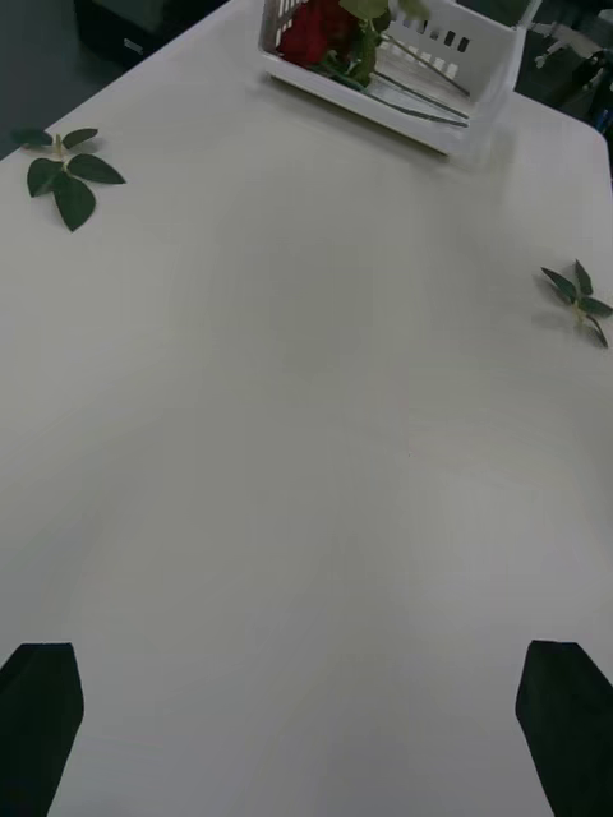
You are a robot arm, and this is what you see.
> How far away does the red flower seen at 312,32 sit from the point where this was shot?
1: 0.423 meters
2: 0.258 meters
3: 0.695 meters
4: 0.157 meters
3: 0.695 meters
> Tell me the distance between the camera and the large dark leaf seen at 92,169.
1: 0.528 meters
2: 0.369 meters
1: 0.528 meters
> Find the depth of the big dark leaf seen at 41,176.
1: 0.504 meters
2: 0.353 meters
1: 0.504 meters
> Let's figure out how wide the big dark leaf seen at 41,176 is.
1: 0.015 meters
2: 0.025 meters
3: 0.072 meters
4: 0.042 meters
2: 0.025 meters
